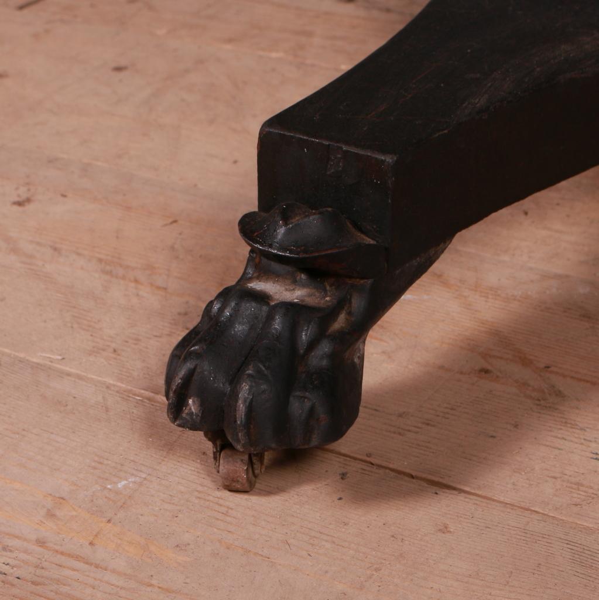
1. Compute the depth of the carved lion paw foot at (288, 333) in camera coordinates. Give it in centimetres.
About 75.5 cm.
2. Compute the depth of the brass caster at (234, 464) in camera coordinates. Give it in centimetres.
About 78.3 cm.
3. What's the brass caster at (234, 464)'s width (centimetres)?
About 2.3 cm.
